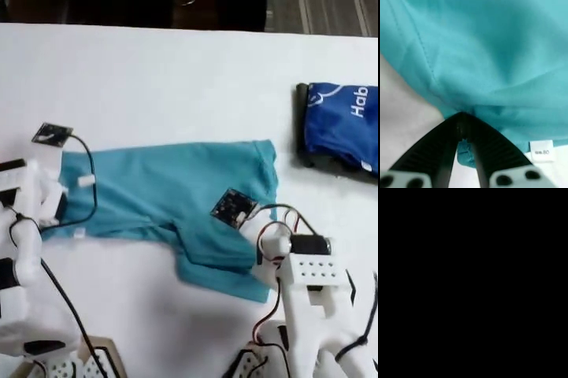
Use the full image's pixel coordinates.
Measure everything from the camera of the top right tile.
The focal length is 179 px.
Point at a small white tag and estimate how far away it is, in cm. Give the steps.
Location: (541, 150)
Endpoints: (530, 152), (553, 150)
Span in the image = sqrt((553 - 530)^2 + (152 - 150)^2) = 23 px
Real span ≈ 1.7 cm
Depth = focal length * real span / span in the image = 179 * 1.7 / 23 = 13.2 cm
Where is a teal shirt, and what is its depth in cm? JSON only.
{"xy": [507, 57], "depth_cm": 12.0}
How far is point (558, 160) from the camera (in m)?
0.14
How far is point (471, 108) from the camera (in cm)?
12.8
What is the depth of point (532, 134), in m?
0.13
